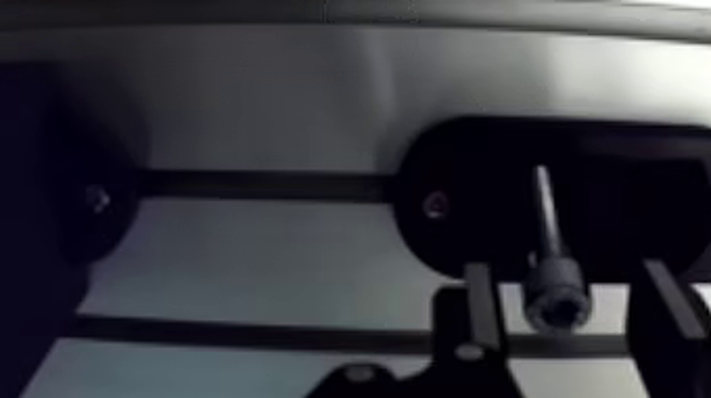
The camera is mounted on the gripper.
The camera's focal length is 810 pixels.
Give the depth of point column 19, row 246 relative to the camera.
That's 193 mm.
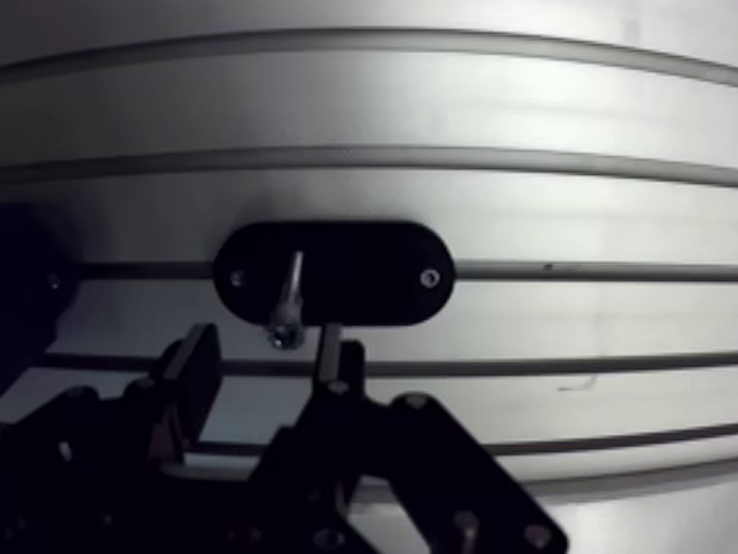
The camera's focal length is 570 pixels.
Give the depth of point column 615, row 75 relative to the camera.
That's 219 mm.
